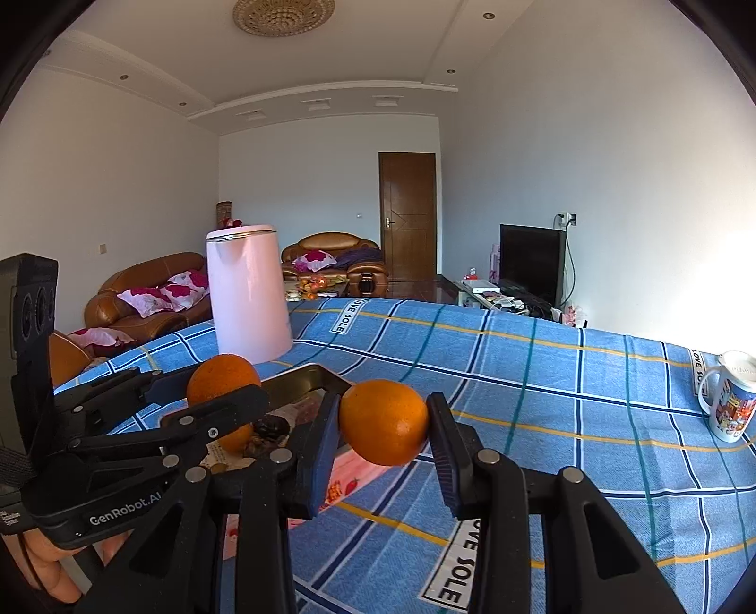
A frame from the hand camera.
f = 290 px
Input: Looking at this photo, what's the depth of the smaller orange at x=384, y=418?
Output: Approximately 10.0 cm.
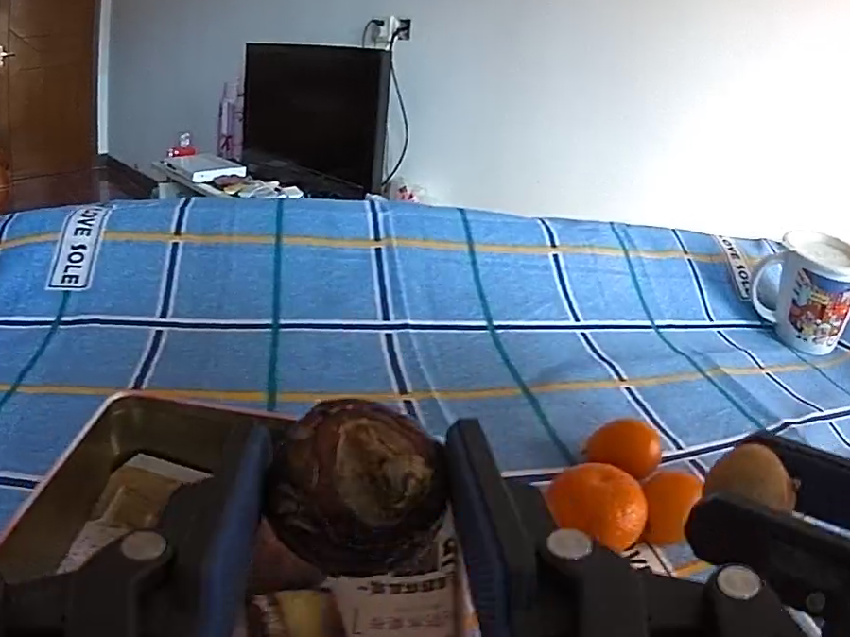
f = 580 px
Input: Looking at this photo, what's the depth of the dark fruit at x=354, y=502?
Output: Approximately 10.3 cm.
